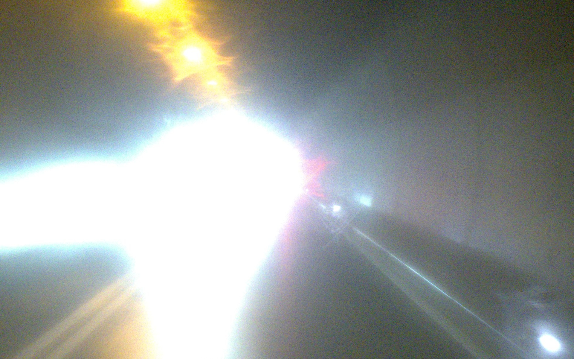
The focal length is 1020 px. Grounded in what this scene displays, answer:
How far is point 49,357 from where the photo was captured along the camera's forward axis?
8.34 meters

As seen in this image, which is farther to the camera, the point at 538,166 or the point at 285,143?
the point at 285,143

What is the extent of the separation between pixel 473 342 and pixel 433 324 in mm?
1125

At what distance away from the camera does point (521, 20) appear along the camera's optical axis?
1331 cm

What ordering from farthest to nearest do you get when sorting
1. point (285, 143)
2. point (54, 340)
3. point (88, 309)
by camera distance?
point (285, 143) > point (88, 309) > point (54, 340)

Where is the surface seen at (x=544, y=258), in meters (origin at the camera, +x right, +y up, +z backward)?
(3.15, -0.99, -12.44)

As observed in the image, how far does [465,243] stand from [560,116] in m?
5.33

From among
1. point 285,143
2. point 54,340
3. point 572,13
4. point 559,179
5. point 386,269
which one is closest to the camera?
point 54,340

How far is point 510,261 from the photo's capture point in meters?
14.1

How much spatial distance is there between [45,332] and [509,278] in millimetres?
6508

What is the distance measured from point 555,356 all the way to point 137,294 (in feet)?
19.7

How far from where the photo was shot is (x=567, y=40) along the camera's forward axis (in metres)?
11.7

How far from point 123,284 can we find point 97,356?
4.75m

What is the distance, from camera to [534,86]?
13.6 meters

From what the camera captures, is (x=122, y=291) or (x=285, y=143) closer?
(x=122, y=291)

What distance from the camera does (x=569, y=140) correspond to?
11756 millimetres

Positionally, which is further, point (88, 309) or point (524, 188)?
point (524, 188)

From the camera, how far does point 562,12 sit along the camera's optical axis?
11.6 m

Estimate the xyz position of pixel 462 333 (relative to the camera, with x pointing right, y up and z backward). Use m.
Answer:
(1.60, -1.40, -9.19)

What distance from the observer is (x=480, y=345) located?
8.79 metres

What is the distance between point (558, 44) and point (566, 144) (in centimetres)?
116

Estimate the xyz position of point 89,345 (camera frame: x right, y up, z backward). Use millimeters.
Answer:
(-1675, -1440, -8784)

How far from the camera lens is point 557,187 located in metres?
11.9
